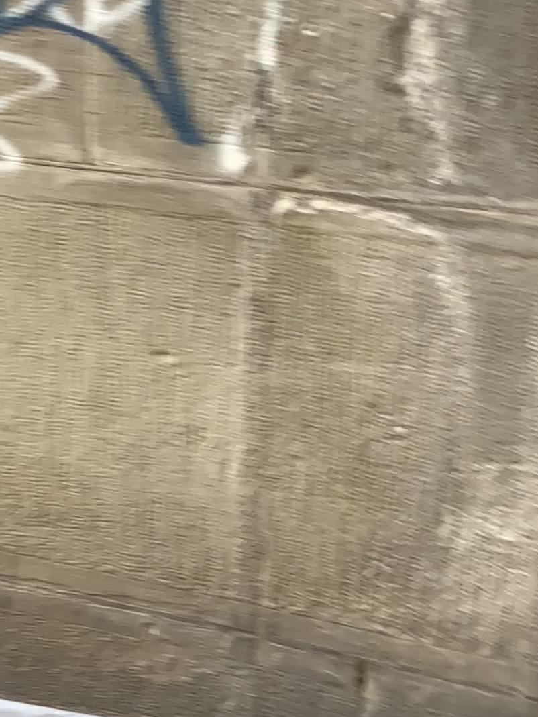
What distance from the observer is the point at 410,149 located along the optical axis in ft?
5.79

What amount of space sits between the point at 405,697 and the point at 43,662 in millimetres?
789

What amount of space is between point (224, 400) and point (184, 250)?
0.97 ft

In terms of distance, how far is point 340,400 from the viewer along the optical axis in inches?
76.6

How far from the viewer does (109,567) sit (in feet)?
7.30

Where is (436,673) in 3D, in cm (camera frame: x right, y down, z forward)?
(32, 59, 206)

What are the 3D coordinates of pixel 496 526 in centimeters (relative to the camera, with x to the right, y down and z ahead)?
(41, 30, 193)

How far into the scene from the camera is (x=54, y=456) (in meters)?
2.18

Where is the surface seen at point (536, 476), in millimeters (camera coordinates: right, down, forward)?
(468, 206, 1876)

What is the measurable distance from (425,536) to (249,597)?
391 mm

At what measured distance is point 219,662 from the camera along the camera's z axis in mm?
2208

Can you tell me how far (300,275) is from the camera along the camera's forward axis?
1.89 meters

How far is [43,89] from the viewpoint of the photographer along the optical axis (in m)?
1.94

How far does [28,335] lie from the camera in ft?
6.92

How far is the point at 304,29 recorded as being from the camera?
1755mm
